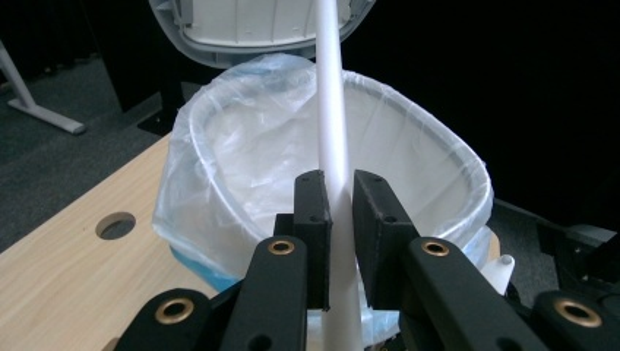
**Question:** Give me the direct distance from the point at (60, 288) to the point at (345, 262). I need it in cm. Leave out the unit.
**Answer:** 42.1

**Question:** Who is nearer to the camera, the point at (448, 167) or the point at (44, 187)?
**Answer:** point at (448, 167)

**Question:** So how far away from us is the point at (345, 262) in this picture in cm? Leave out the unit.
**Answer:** 9.2

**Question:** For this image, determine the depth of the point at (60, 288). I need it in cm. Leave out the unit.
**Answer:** 36.6

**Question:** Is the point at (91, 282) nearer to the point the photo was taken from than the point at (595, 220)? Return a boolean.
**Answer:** true

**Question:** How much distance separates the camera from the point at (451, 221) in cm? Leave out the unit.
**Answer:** 17.9

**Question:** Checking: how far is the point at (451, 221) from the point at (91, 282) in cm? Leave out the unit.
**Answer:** 40.5

